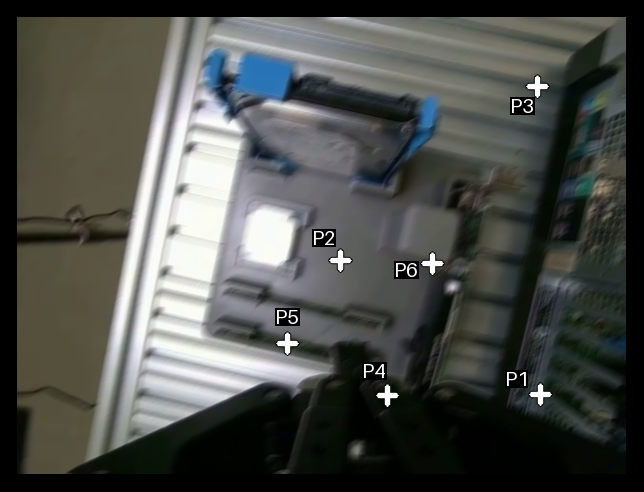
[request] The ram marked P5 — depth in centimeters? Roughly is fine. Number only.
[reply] 34
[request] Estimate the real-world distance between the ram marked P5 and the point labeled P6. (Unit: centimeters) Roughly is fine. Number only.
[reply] 15
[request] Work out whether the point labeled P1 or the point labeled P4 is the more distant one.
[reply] point labeled P1
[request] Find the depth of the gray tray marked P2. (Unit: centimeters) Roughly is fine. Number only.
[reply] 34
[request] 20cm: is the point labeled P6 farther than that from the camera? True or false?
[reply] True.
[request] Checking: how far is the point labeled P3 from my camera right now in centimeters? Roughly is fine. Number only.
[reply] 34
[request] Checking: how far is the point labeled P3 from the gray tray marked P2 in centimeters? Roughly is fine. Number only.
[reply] 24
